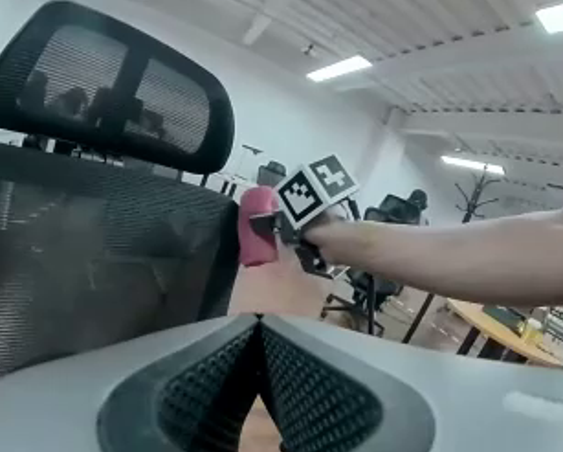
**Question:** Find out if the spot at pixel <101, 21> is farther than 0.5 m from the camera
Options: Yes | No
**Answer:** No

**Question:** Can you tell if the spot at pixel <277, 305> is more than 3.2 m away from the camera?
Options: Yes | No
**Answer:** No

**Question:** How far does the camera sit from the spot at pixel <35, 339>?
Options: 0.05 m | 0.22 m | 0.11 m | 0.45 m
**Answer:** 0.22 m

